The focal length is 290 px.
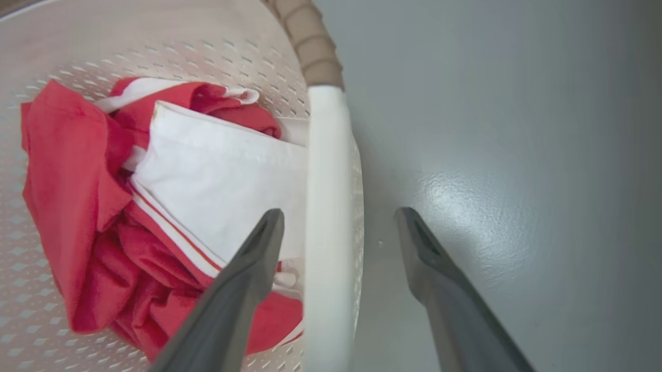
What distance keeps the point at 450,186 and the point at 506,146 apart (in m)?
0.042

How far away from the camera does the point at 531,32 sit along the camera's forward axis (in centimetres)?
17.9

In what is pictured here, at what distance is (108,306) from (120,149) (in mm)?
90

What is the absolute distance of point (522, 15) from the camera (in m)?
0.181

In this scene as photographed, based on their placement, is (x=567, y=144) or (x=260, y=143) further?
(x=567, y=144)

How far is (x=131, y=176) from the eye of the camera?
0.486 feet

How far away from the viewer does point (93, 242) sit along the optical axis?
5.98 inches

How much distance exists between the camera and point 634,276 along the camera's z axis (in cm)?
16.0

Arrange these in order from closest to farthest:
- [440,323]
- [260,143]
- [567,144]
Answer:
[440,323]
[260,143]
[567,144]

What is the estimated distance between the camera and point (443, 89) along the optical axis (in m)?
0.193

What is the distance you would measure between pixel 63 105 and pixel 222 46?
9.7cm

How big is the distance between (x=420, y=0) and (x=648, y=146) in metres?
0.168

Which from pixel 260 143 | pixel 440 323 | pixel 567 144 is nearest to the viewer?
pixel 440 323

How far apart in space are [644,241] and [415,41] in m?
0.188

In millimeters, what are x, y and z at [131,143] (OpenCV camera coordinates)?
(-106, -23, 150)

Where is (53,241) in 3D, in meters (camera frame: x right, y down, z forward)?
(-0.162, 0.033, 0.159)

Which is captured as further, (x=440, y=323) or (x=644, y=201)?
(x=644, y=201)

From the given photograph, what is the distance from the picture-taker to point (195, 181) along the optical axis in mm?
145

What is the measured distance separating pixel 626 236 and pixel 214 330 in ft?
0.738

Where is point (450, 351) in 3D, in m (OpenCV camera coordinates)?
(0.028, 0.039, 0.065)

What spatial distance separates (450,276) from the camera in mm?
76

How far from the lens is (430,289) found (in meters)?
0.078

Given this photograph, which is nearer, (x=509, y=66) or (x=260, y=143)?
(x=260, y=143)
